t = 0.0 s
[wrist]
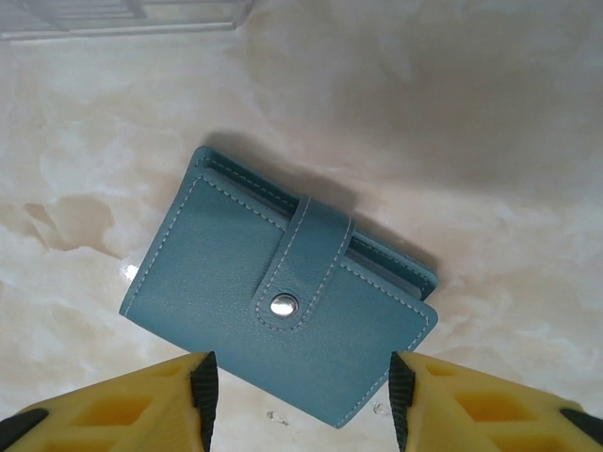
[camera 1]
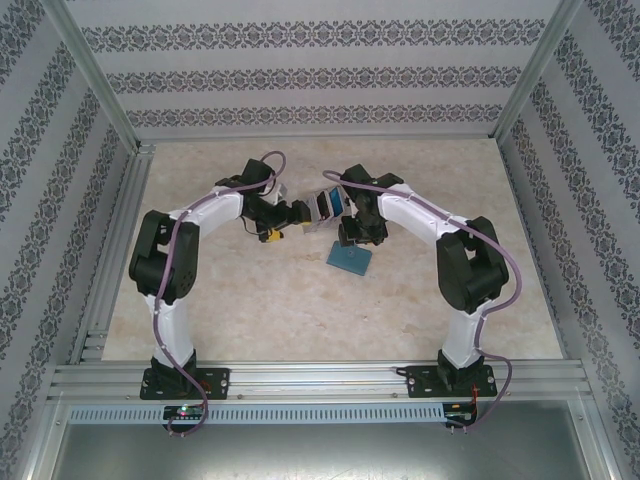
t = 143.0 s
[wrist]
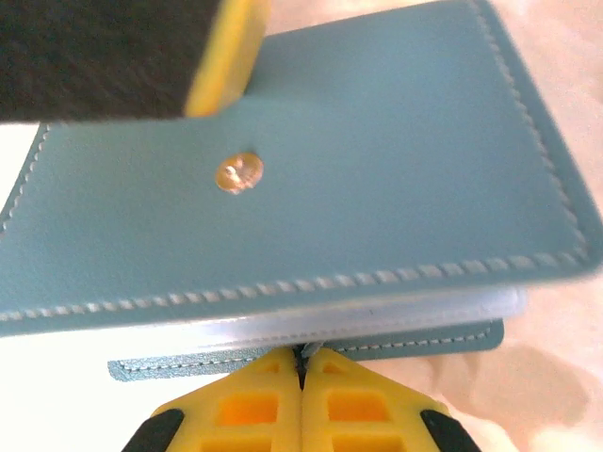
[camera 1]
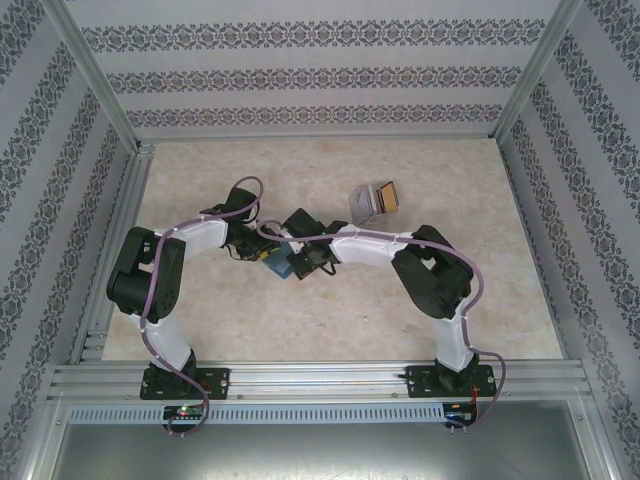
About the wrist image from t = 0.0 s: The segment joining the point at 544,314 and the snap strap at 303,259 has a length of 10.2 centimetres.
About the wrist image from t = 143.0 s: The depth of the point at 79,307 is 6.0 centimetres.
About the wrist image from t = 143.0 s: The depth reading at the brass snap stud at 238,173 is 6.6 centimetres.
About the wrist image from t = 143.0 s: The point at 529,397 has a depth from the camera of 9.7 centimetres.
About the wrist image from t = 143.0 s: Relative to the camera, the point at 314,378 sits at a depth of 7.4 centimetres.
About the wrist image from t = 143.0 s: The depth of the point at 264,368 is 7.9 centimetres.
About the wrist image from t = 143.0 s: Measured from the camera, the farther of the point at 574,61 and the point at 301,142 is the point at 574,61.
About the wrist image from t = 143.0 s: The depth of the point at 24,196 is 7.5 centimetres.
